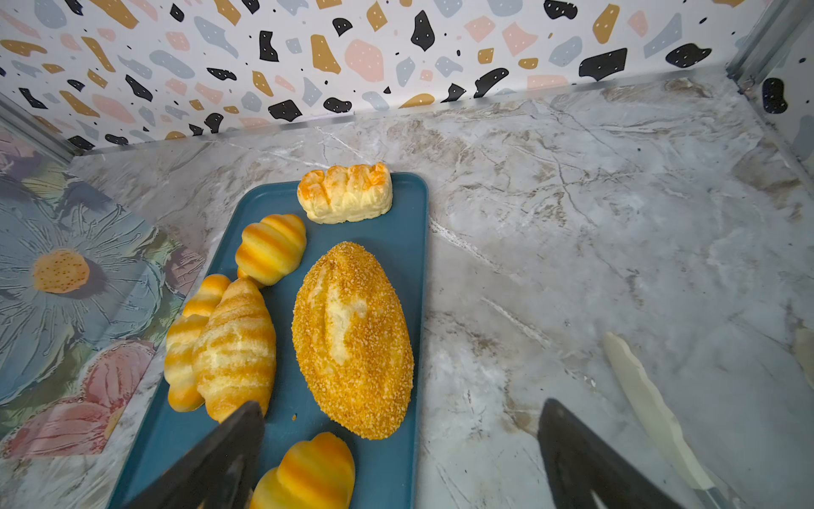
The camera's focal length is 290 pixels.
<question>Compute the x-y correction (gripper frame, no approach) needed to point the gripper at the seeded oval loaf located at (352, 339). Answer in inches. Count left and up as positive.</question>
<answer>+1.6, -2.7</answer>
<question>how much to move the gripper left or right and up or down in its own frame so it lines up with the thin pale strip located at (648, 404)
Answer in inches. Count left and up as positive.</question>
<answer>-6.6, -3.4</answer>
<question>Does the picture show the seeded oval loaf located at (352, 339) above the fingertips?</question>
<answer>yes</answer>
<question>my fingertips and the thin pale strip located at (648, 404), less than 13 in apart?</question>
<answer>yes</answer>
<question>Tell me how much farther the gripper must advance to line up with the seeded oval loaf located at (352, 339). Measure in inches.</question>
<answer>4.3</answer>
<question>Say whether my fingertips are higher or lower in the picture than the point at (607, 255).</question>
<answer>lower</answer>
